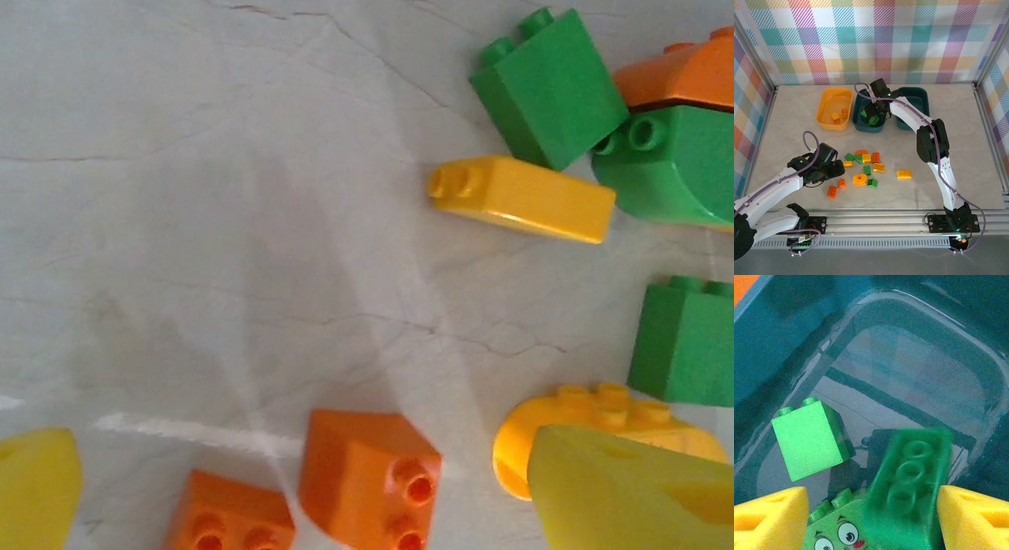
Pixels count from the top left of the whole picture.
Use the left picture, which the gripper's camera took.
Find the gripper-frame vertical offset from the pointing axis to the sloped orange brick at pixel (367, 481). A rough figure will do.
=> Down: 5 cm.
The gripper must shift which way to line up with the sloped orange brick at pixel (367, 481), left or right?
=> Right.
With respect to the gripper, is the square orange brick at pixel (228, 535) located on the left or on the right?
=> Left.
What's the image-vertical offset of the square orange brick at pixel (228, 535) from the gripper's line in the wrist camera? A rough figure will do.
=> Down: 6 cm.
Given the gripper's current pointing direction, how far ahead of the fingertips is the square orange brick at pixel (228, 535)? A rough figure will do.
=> 3 cm.
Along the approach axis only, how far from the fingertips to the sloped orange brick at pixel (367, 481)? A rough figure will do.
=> 3 cm.
